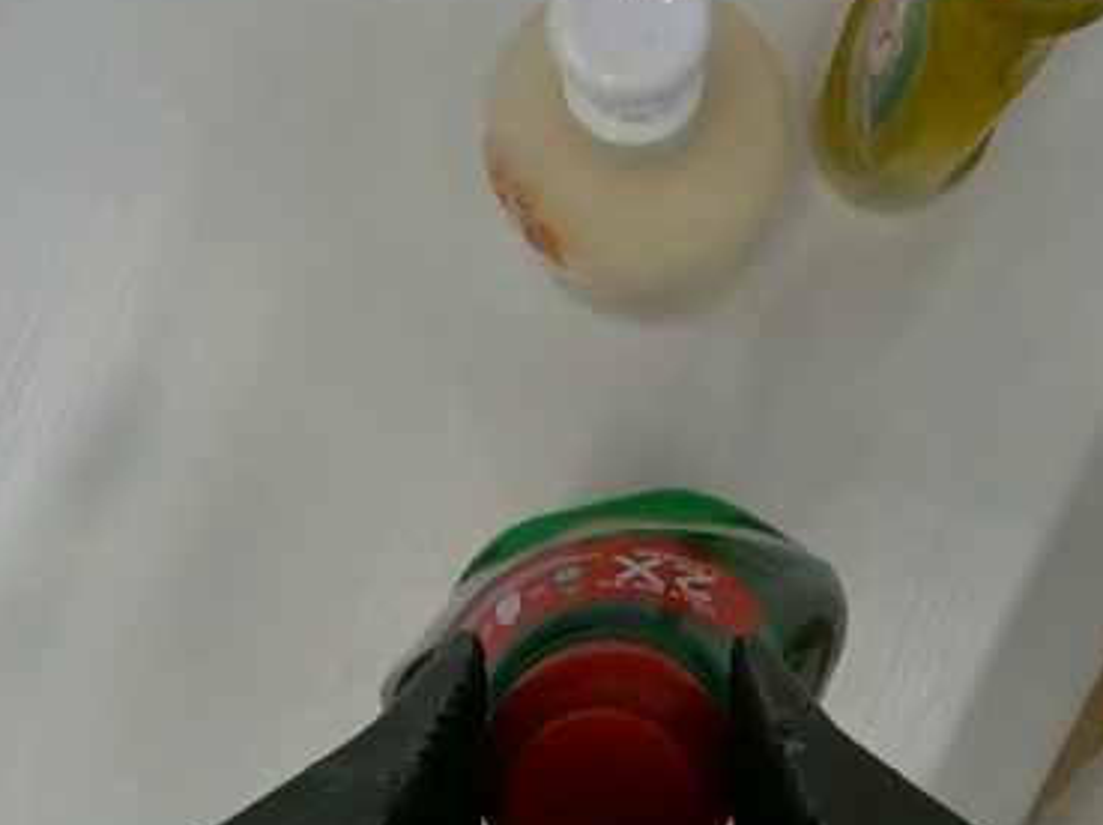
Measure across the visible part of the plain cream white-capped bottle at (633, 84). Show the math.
Real size ≈ 7.0 cm
Opposite edges: (496, 193), (730, 7)
Apparent size = √((730 − 496)² + (193 − 7)²) = 299 px
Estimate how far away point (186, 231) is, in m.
0.40
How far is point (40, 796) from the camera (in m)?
0.41
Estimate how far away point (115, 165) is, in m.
0.40
